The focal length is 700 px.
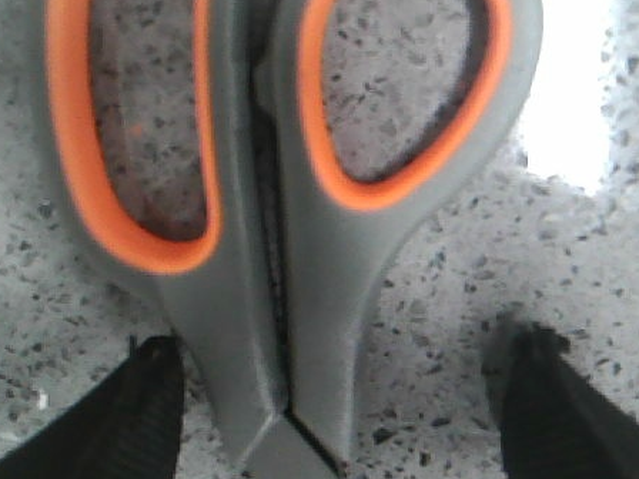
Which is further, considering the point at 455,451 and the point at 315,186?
the point at 455,451

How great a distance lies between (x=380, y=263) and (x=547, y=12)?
0.05 meters

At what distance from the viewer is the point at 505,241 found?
12.1cm

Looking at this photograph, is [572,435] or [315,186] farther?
[315,186]

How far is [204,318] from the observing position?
0.12 meters

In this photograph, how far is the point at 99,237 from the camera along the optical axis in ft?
0.38

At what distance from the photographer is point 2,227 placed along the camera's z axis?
131 mm

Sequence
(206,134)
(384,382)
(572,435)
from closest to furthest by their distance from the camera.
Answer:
(572,435)
(206,134)
(384,382)

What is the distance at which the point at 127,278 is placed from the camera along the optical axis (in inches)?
4.73

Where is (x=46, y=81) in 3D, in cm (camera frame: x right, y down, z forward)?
(-4.2, -2.5, 11.0)

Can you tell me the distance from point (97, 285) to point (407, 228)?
0.06 metres

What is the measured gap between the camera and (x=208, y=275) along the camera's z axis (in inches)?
4.61

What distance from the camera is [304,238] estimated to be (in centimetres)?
11.3

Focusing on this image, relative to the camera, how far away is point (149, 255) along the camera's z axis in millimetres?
118

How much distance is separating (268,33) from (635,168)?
6.4 cm

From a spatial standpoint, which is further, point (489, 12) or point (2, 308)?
point (2, 308)

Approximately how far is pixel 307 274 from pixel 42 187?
51mm

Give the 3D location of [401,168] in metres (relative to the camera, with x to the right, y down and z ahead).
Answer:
(0.014, -0.012, 0.119)

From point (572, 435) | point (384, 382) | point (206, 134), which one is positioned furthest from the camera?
point (384, 382)

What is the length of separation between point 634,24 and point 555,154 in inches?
0.93

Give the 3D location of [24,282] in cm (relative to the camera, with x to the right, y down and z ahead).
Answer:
(-5.4, 0.8, 13.3)

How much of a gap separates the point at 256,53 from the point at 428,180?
1.32 inches

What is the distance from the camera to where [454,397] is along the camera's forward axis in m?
0.13
